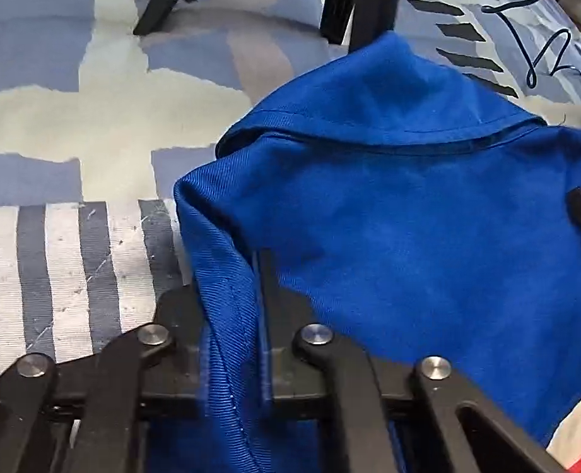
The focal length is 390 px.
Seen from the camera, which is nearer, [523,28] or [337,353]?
[337,353]

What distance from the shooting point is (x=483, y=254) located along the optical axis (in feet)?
0.552

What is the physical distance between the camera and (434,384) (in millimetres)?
73

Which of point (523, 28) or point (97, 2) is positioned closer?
point (97, 2)

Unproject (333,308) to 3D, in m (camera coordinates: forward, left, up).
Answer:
(0.134, -0.015, -0.025)

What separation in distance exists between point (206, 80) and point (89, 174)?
0.069 meters

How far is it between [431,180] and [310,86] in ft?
0.244

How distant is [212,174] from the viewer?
10.7 cm

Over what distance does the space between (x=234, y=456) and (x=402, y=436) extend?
0.042 meters

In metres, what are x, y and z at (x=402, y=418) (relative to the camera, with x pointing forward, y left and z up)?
(0.077, -0.025, -0.041)

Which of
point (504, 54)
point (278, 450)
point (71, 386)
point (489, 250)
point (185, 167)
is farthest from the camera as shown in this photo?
point (504, 54)

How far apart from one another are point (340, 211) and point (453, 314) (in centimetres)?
6.8

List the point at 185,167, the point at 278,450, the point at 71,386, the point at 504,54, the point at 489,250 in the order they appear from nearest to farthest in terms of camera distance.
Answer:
1. the point at 71,386
2. the point at 278,450
3. the point at 185,167
4. the point at 489,250
5. the point at 504,54

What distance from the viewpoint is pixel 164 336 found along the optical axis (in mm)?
80

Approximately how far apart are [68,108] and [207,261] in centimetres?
9.1

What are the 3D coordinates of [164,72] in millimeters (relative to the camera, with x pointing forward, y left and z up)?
(153, 54, 71)

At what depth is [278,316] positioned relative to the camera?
0.303ft

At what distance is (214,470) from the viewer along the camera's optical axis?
0.300ft

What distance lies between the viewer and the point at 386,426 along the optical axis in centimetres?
6.1

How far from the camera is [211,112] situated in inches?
5.95

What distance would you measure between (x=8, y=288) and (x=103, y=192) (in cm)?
4.7

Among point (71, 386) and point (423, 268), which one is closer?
point (71, 386)

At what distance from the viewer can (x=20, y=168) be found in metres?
0.113
